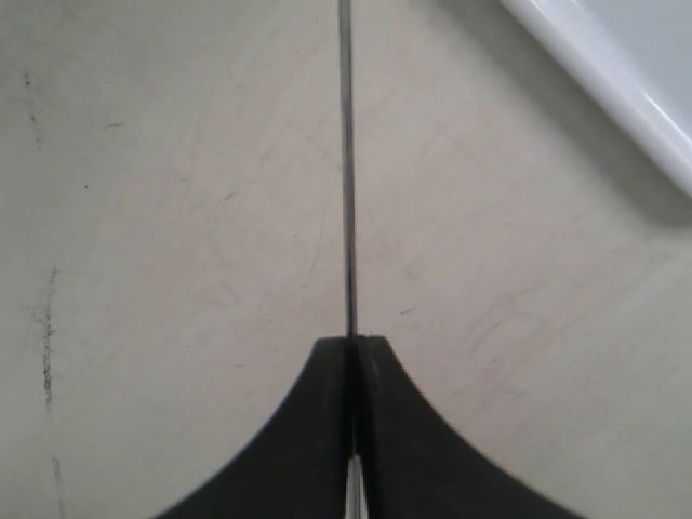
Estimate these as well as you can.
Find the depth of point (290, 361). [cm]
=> I'd estimate 21.9 centimetres.
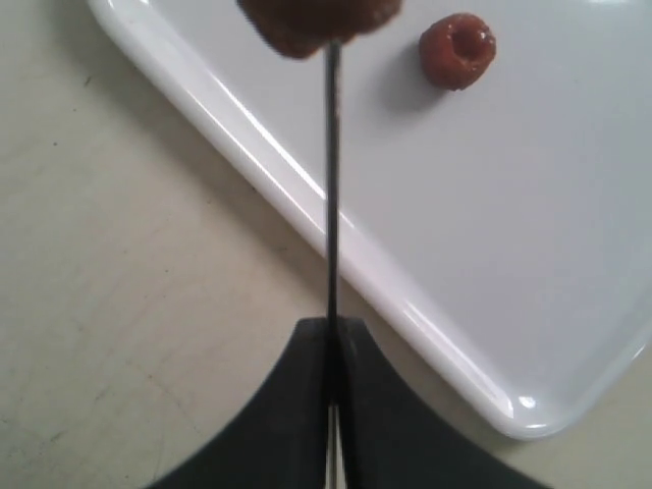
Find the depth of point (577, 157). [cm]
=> I'd estimate 20.8 centimetres.
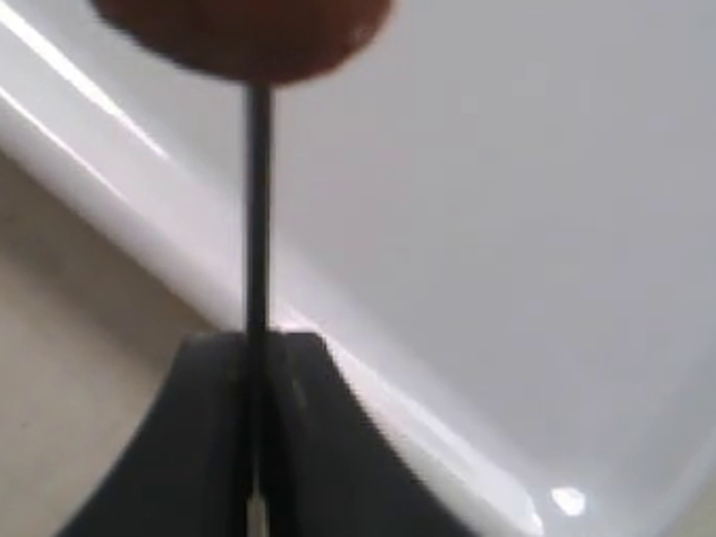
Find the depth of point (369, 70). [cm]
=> I'd estimate 18.1 centimetres.
